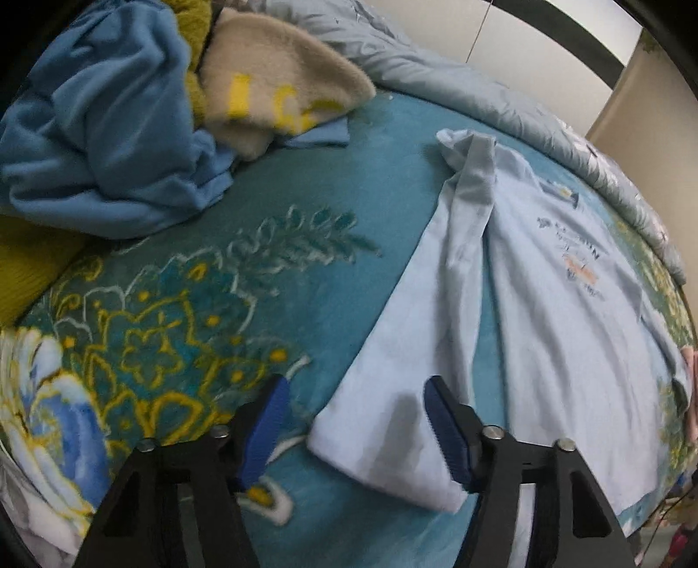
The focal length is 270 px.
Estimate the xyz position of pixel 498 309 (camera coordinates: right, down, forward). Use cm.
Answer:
(10.4, 0.2, 17.3)

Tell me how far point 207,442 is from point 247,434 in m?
0.013

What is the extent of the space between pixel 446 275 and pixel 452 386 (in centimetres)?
7.9

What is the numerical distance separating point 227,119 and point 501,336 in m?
0.247

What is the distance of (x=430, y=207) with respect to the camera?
21.8cm

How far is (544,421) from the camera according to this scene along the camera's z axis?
13.2 centimetres

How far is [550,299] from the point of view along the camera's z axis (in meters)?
0.190

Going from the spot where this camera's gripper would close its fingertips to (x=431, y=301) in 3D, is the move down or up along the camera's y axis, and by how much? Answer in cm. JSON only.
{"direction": "up", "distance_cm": 3.8}

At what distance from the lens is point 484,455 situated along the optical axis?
68 mm

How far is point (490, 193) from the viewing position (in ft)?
0.704

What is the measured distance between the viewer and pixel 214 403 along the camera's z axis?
0.112 meters

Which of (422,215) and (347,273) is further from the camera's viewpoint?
(422,215)

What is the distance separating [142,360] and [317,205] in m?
0.161

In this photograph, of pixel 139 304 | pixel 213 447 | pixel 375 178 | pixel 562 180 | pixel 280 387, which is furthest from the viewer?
pixel 562 180

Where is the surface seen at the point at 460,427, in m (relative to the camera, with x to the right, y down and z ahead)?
(0.036, 0.040, 0.078)

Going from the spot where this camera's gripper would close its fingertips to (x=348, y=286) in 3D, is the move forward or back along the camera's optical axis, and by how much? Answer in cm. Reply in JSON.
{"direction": "forward", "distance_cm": 3.0}

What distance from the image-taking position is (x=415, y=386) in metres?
0.137

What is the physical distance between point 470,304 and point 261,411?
14.3cm

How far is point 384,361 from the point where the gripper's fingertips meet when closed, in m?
0.021

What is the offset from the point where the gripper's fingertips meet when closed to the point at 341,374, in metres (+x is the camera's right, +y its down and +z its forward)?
(-0.006, 0.000, 0.003)

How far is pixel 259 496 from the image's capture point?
96 mm

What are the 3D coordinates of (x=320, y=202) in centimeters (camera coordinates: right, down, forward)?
(-2.6, -8.1, 19.5)

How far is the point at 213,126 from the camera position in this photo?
13.8 cm

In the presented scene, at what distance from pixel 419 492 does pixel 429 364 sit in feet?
0.235

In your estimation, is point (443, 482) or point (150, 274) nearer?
point (443, 482)

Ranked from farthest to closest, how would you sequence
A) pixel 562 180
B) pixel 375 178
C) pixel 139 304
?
pixel 562 180 > pixel 375 178 > pixel 139 304

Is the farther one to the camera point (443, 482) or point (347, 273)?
point (347, 273)
